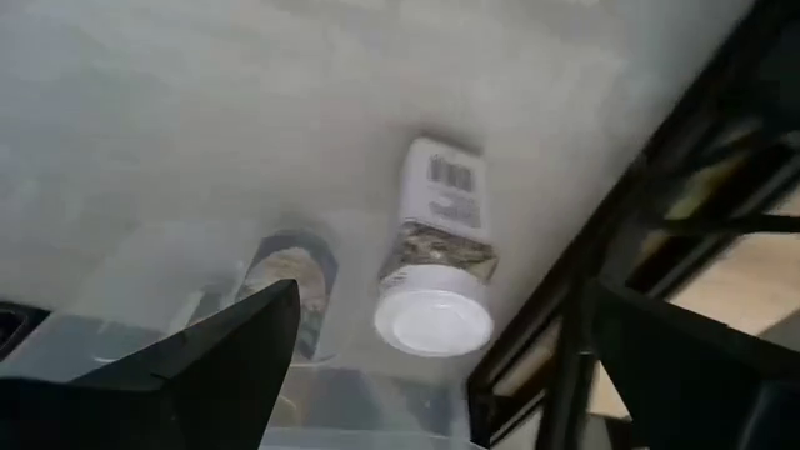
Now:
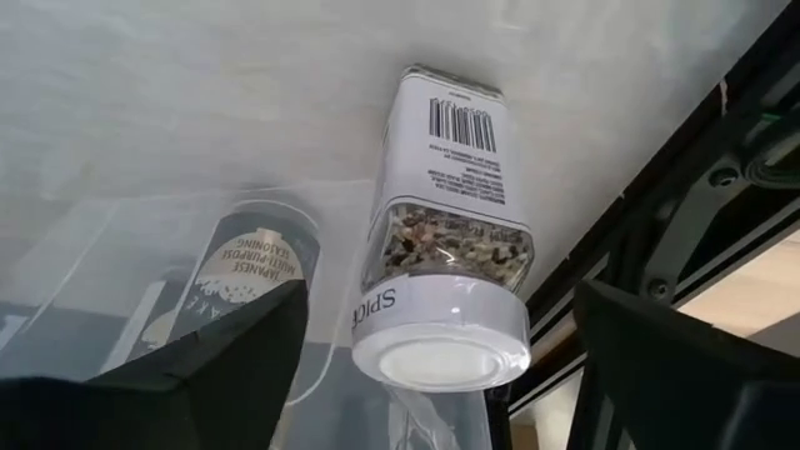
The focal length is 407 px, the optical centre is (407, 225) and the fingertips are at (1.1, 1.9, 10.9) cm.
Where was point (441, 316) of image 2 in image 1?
[436, 287]
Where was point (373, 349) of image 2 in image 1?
[388, 311]
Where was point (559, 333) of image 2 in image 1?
[529, 361]
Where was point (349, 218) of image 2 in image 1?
[363, 243]
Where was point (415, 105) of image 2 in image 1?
[420, 160]
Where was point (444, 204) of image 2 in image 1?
[438, 224]
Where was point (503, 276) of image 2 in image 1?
[476, 272]
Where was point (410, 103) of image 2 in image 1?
[417, 159]
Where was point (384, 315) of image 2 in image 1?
[398, 286]
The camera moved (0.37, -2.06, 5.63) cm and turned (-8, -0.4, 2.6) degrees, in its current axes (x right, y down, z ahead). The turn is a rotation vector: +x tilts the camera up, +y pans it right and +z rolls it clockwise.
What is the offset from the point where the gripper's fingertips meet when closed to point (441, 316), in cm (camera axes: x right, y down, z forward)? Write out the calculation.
In image 1: (436, 287)
Lens distortion: small
Without the rotation = (436, 287) rotated by (8, 0.4, -2.6) degrees = (440, 228)
Disparity in y = 228 - 316 = -88 px
Pixels from centre = 228 - 225 = 3 px
Depth = (focal length * move down - pixels from centre * move ahead) / disparity = (407 * (-2.06) - 3 * 5.63) / (-88) = (-838.42 - 16.89) / (-88) = -855.31 / (-88) = 9.7 cm
Right of the camera = (x - centre x) * depth / focal length = (441 - 407) * 9.7 / 407 = 0.8 cm
Down from the camera = (y - centre y) * depth / focal length = (316 - 225) * 9.7 / 407 = 2.2 cm
Offset = (right, down, depth) - fingertips = (0.8, 2.2, 9.7) - (1.1, 1.9, 10.9) = (-0.3, 0.3, -1.2) cm
Between the fingers? yes
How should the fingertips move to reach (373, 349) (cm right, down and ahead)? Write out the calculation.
In image 1: (388, 311)
Lens distortion: small
Without the rotation = (388, 311) rotated by (8, 0.4, -2.6) degrees = (394, 254)
Disparity in y = 254 - 349 = -95 px
Pixels from centre = 254 - 225 = 29 px
Depth = (focal length * move down - pixels from centre * move ahead) / disparity = (407 * (-2.06) - 29 * 5.63) / (-95) = (-838.42 - 163.27) / (-95) = -1001.69 / (-95) = 10.5 cm
Right of the camera = (x - centre x) * depth / focal length = (373 - 407) * 10.5 / 407 = -0.9 cm
Down from the camera = (y - centre y) * depth / focal length = (349 - 225) * 10.5 / 407 = 3.2 cm
Offset = (right, down, depth) - fingertips = (-0.9, 3.2, 10.5) - (1.1, 1.9, 10.9) = (-2.0, 1.3, -0.4) cm
Between the fingers? maybe
